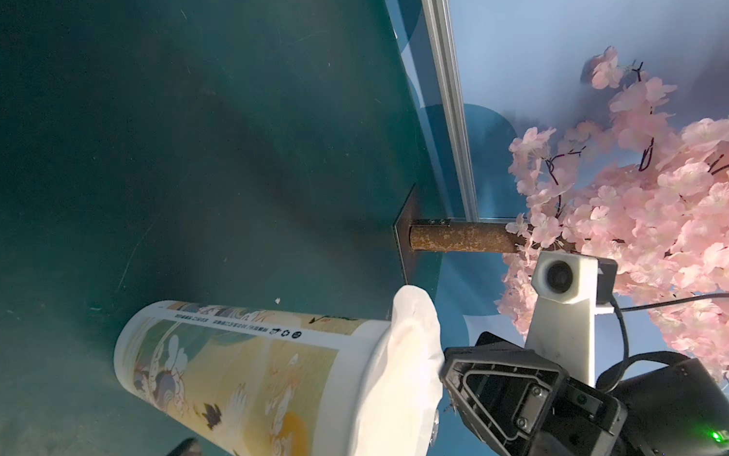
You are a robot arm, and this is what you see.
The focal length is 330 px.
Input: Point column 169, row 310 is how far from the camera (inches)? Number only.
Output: 7.5
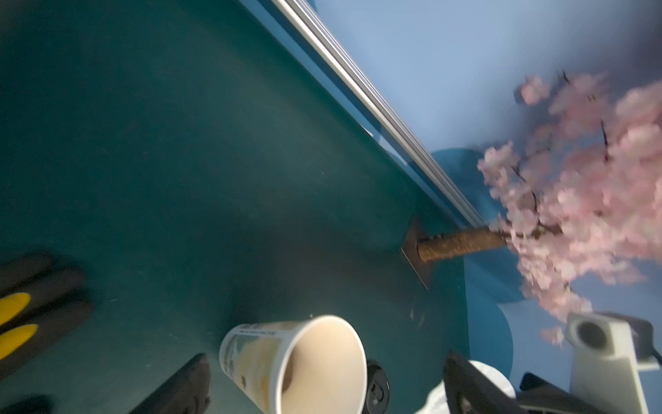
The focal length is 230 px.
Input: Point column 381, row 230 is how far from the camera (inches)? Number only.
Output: 20.8
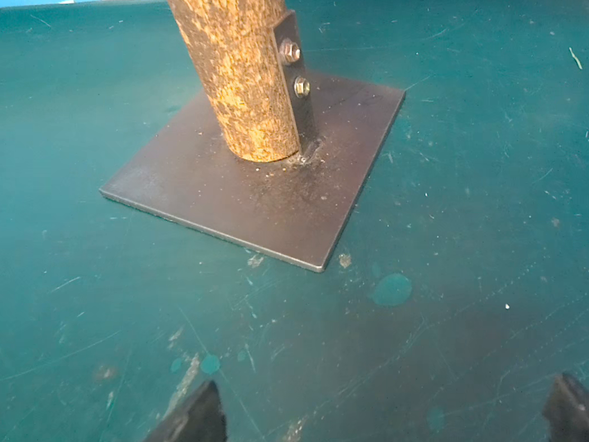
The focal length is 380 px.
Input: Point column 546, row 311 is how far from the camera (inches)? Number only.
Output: 6.5
